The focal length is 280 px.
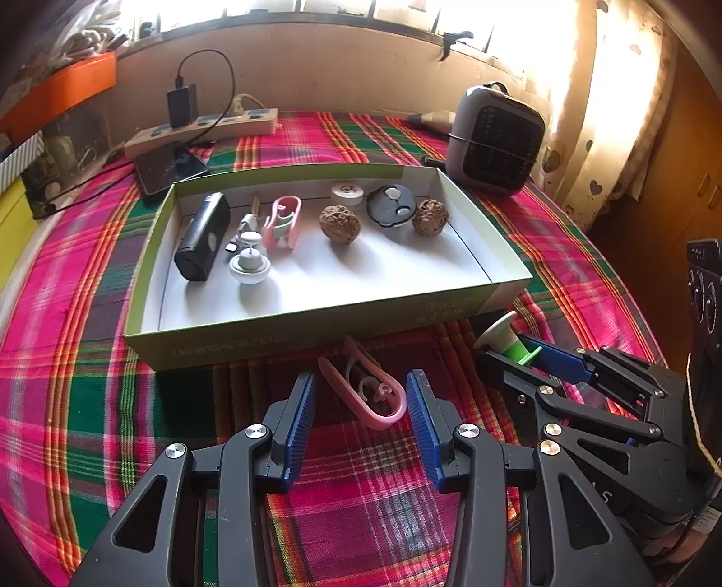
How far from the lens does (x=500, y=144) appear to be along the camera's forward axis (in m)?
0.253

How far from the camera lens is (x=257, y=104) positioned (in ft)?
1.253

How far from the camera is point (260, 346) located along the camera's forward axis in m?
0.129

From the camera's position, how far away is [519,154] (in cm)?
25.9

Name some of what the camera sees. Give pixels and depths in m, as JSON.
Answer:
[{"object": "power strip", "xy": [199, 126], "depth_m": 0.290}, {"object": "white knob", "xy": [249, 264], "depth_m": 0.154}, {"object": "pink clip", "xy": [367, 394], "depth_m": 0.131}, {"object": "phone", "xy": [169, 167], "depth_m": 0.235}, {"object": "dark round lid", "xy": [391, 207], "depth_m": 0.215}, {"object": "shallow green box", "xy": [271, 346], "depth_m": 0.132}]

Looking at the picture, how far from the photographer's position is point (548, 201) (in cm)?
36.7

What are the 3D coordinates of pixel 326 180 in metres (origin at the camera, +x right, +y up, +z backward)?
(-0.030, 0.108, -0.220)

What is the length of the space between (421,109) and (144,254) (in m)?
0.611

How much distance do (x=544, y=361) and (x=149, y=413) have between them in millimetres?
231

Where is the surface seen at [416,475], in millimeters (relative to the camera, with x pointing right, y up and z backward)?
(27, -82, -115)

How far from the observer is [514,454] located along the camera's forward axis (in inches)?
2.74

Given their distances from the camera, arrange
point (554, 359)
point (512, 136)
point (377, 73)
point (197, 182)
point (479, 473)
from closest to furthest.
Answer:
point (479, 473), point (554, 359), point (197, 182), point (512, 136), point (377, 73)

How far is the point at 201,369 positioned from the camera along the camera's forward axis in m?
0.128

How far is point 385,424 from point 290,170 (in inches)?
7.75

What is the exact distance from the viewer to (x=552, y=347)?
5.49 inches

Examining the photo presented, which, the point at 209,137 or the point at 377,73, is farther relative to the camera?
the point at 377,73

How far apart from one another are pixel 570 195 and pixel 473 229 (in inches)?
32.16

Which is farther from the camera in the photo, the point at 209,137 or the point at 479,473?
the point at 209,137
